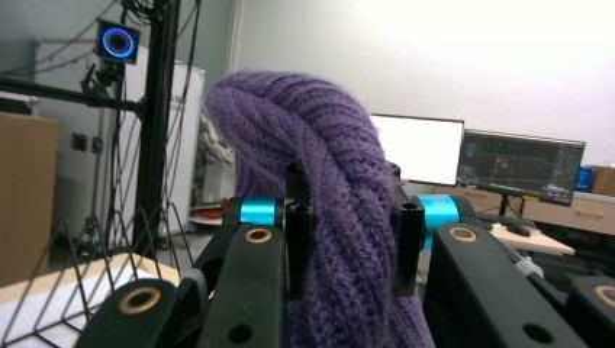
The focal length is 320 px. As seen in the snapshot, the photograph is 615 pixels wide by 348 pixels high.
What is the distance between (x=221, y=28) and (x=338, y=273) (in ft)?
13.60

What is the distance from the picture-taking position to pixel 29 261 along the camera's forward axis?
160.9cm

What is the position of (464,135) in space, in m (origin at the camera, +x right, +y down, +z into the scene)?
(0.896, -0.220, 1.781)

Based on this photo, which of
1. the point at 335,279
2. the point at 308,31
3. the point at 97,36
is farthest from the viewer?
the point at 308,31

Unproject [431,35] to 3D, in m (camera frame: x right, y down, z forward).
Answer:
(1.197, -1.337, 3.015)

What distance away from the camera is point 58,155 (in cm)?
203.4

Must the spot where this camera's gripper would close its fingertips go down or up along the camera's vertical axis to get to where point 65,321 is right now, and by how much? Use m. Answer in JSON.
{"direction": "down", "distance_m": 0.197}

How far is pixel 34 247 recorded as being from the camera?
1.62 metres

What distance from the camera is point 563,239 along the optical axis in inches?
86.14

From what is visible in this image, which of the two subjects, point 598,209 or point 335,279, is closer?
point 335,279

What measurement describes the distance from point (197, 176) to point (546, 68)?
324.7cm

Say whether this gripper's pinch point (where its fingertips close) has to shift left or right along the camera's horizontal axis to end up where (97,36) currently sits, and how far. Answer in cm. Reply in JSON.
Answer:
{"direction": "left", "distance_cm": 72.9}

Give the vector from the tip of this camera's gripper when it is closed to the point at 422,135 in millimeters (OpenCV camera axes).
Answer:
(631, -222, 1628)

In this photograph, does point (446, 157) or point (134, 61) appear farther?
point (446, 157)

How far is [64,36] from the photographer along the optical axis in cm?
227.6

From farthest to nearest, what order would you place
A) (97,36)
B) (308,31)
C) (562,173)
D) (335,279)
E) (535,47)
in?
(308,31)
(535,47)
(562,173)
(97,36)
(335,279)

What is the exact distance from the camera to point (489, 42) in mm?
2808

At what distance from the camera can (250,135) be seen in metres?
0.12

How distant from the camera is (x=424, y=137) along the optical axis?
5.705ft

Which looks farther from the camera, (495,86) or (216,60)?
(216,60)

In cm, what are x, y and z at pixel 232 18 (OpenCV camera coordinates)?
(-91.6, -192.2, 385.6)

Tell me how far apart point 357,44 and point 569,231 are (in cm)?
247.2

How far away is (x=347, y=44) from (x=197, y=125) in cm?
184.8

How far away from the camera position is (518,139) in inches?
65.38

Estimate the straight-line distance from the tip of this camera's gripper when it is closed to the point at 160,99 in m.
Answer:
1.43

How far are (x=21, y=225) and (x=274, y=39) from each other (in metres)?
3.00

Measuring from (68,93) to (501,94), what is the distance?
10.156 feet
